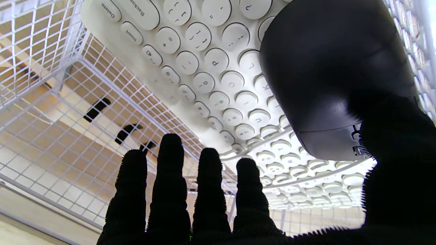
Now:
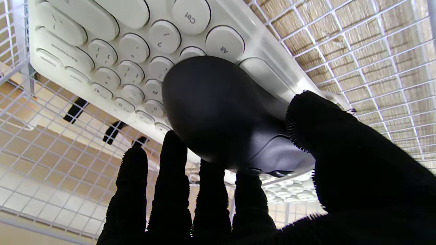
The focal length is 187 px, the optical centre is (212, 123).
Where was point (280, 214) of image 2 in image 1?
[276, 223]
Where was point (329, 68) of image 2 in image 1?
hidden
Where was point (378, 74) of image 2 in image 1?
hidden
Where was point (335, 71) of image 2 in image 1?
hidden
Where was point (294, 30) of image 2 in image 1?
hidden
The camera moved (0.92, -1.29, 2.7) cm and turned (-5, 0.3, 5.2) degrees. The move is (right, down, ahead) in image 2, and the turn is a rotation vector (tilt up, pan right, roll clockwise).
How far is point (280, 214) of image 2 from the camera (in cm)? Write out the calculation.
Match in image 1: (276, 223)
Lens distortion: small
Corrected for the turn = (276, 223) rotated by (5, -0.3, -5.2) degrees = (280, 197)
Shift in y = 197 - 214 = -17 px
Pixels from centre = 197 - 123 = 74 px
Depth = (focal length * move down - pixels from centre * move ahead) / shift = (187 * (-1.29) - 74 * 2.7) / (-17) = (-241.23 - 199.8) / (-17) = -441.03 / (-17) = 25.9 cm
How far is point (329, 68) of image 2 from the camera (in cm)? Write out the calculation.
Match in image 1: hidden, so can't triangulate
Depth ≈ 13.2 cm
